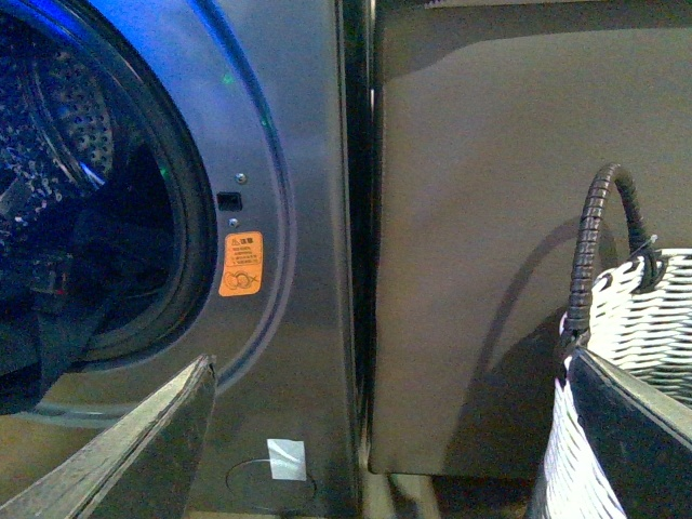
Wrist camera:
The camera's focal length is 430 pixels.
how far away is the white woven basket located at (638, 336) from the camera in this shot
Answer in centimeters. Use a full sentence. The distance between the lens and the white woven basket located at (638, 336) is 36cm.
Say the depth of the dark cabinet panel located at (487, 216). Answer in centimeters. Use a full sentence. The depth of the dark cabinet panel located at (487, 216) is 34cm.
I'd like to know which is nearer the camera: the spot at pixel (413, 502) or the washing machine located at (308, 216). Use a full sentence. Of the washing machine located at (308, 216) and the spot at pixel (413, 502), the one nearer the lens is the washing machine located at (308, 216).
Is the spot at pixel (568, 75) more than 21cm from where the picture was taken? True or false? true
